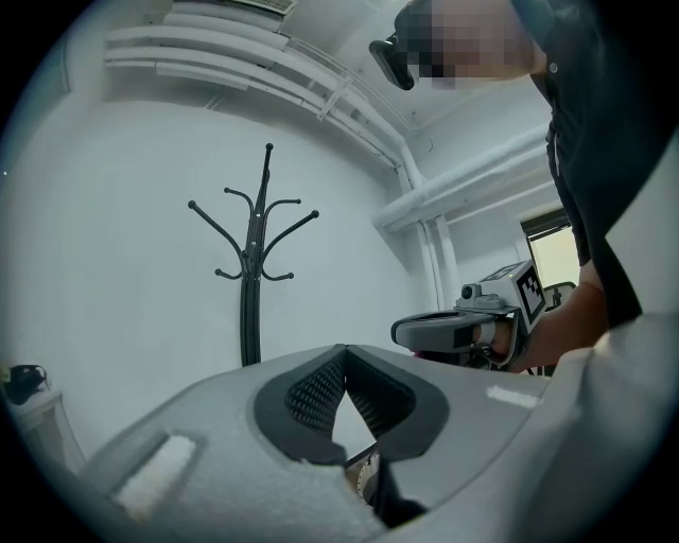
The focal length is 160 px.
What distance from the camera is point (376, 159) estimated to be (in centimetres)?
177.6

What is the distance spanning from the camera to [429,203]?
117.1cm

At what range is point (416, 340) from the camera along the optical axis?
0.462ft

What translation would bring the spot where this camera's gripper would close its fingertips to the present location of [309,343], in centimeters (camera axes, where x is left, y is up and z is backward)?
(19.5, -37.1, -74.0)

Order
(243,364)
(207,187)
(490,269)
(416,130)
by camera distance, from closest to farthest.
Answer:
(243,364), (207,187), (490,269), (416,130)

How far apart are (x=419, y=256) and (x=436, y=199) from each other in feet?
2.039

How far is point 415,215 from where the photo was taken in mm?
1294

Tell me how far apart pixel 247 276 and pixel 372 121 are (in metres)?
1.559

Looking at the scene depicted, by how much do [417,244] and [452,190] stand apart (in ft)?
2.240

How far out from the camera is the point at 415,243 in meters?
1.615

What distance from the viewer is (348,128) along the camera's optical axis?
44.95 inches

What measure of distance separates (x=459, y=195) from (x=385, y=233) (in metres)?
0.748

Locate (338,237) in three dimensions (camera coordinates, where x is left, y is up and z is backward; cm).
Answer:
(2.4, 23.0, -116.4)

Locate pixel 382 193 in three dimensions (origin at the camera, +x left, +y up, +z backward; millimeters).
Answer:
(-458, 854, -1707)

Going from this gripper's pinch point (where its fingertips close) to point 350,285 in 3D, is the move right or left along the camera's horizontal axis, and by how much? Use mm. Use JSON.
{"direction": "right", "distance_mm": 51}

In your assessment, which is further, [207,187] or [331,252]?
[331,252]

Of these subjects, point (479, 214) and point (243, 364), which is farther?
point (479, 214)

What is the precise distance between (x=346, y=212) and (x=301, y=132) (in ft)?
2.904

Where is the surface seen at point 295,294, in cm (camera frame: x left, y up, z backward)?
(26.1, -14.6, -87.1)

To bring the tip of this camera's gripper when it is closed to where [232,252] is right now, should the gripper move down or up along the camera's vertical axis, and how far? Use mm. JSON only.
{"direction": "up", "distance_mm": 130}

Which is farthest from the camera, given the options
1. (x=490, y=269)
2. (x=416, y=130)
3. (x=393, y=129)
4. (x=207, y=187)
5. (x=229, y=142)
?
(x=416, y=130)

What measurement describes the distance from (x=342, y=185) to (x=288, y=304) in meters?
1.093

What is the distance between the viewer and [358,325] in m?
1.086

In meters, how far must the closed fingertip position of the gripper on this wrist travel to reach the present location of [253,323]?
0.381

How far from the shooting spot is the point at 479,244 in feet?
3.687

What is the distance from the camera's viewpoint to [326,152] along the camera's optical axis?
1307mm

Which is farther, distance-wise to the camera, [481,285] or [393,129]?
[393,129]
